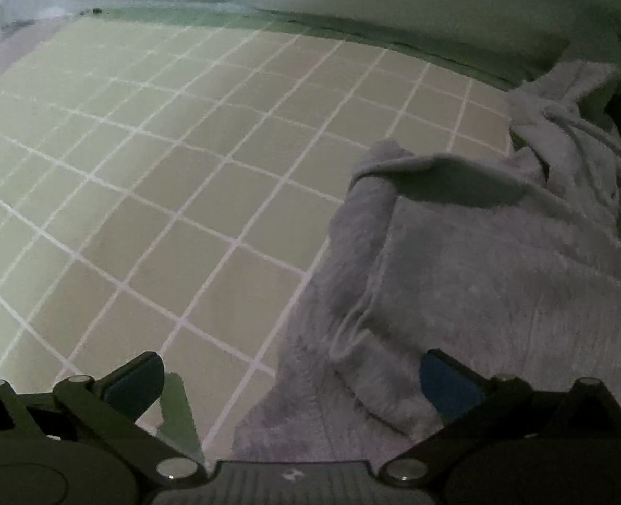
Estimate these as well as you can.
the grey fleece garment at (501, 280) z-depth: 6.0 inches.
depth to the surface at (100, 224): 7.7 inches.
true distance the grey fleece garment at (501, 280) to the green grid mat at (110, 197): 8.4 inches.
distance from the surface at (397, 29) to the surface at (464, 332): 10.4 inches.
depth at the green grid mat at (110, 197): 8.1 inches.
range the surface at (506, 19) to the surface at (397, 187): 7.9 inches.
